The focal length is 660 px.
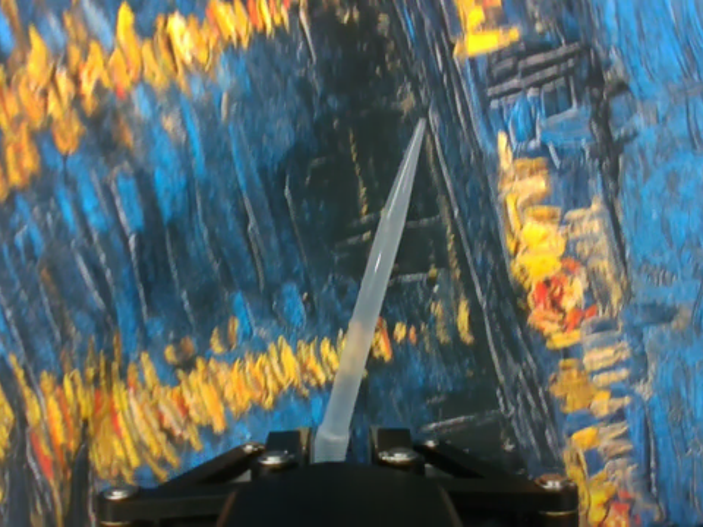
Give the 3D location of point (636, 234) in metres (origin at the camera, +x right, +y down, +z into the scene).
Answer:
(0.107, -0.011, 0.251)

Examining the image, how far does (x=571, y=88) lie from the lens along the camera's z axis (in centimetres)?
24.0

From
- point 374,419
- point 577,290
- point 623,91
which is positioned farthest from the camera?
point 374,419

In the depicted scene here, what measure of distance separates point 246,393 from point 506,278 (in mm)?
119

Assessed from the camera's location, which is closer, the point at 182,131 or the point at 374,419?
the point at 182,131

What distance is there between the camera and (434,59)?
0.241 m

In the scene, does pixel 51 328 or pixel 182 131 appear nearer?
pixel 182 131

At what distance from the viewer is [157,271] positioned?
0.271m

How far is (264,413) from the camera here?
28.5cm

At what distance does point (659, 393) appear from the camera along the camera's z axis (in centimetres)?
26.8

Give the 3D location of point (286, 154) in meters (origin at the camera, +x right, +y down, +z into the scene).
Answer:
(-0.025, -0.042, 0.253)

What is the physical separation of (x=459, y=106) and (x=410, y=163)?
1.08 inches

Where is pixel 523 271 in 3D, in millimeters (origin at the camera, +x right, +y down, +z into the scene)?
(67, 3, 259)

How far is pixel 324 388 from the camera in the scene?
280mm

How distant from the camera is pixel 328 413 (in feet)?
0.928

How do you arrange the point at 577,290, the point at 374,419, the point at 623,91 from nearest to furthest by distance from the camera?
the point at 623,91
the point at 577,290
the point at 374,419

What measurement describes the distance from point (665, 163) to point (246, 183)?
15.6 centimetres

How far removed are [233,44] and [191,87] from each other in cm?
2.3

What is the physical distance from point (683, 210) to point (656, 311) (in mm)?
40

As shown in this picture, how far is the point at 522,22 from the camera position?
235 mm

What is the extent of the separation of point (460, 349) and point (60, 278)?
0.168 m

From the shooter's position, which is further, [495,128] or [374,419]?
[374,419]

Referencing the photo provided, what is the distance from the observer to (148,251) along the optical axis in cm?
26.9
